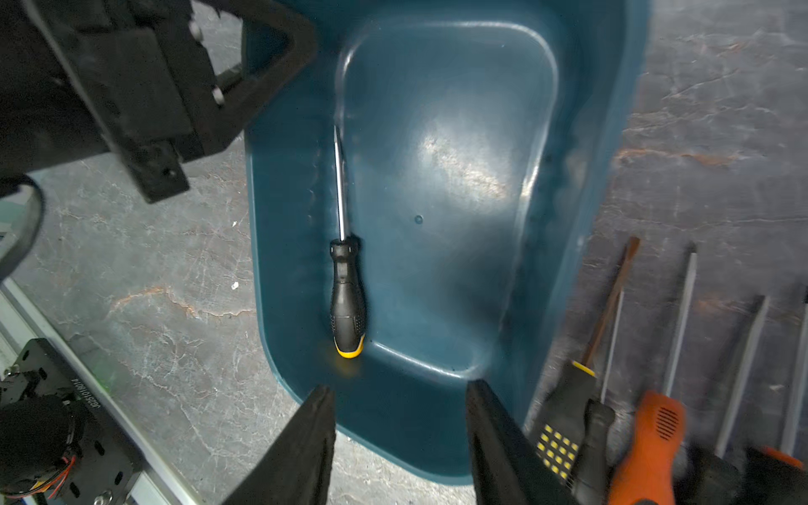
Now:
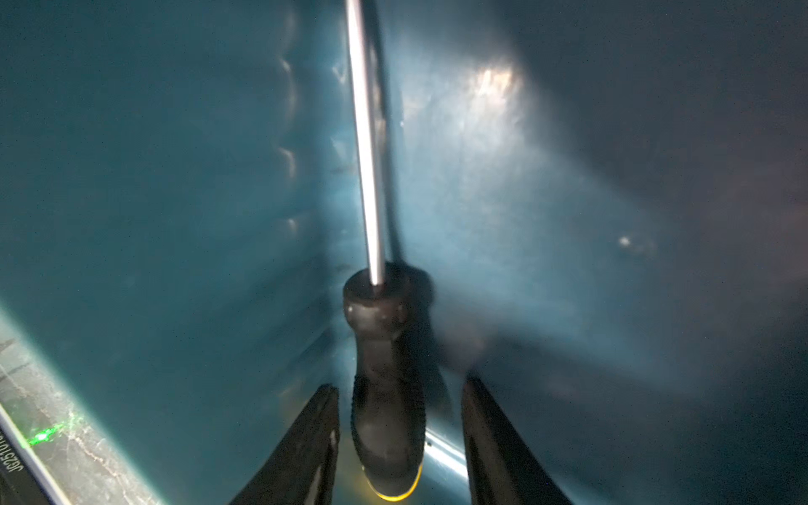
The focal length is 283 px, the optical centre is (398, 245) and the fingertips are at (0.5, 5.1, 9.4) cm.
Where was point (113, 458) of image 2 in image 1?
[175, 384]
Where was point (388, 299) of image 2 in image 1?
[346, 244]
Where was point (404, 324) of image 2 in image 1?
[352, 254]
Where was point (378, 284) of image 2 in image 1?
[343, 240]
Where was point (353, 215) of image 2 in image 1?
[335, 217]
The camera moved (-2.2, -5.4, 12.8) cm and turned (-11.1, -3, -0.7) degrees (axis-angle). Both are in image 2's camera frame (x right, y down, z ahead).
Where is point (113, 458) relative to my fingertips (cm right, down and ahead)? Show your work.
Same point in image 1: (175, 384)
Lens distortion: small
Without the rotation = (175, 384) rotated by (11.1, 3, 0.7) degrees = (211, 315)
Parallax in y = 315 - 458 = -143 px
Pixels from centre = 315 - 245 = 70 px
Depth = (focal length × move down - pixels from centre × move ahead) / parallax = (283 × (-5.4) - 70 × 12.8) / (-143) = (-1528.2 - 896) / (-143) = -2424.2 / (-143) = 17.0 cm
Right of the camera ≈ -17.1 cm
Down from the camera ≈ 12.0 cm
Offset = (right, down, depth) - fingertips = (-17.1, 12.0, 17.0) - (0.5, 5.1, 9.4) = (-17.6, 6.9, 7.6) cm
Between the fingers? no
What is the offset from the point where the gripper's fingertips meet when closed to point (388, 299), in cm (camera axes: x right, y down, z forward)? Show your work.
Same point in image 1: (346, 244)
Lens distortion: small
Without the rotation = (346, 244) rotated by (11.1, 3, 0.7) degrees = (361, 188)
Parallax in y = 188 - 299 = -111 px
Pixels from centre = 188 - 245 = -57 px
Depth = (focal length × move down - pixels from centre × move ahead) / parallax = (283 × (-5.4) - (-57) × 12.8) / (-111) = (-1528.2 - (-729.6)) / (-111) = -798.6 / (-111) = 7.2 cm
Right of the camera = (x - centre x) × depth / focal length = (388 - 398) × 7.2 / 283 = -0.3 cm
Down from the camera = (y - centre y) × depth / focal length = (299 - 245) × 7.2 / 283 = 1.4 cm
Offset = (right, down, depth) - fingertips = (-0.3, 1.4, 7.2) - (0.5, 5.1, 9.4) = (-0.8, -3.7, -2.2) cm
Between the fingers? no
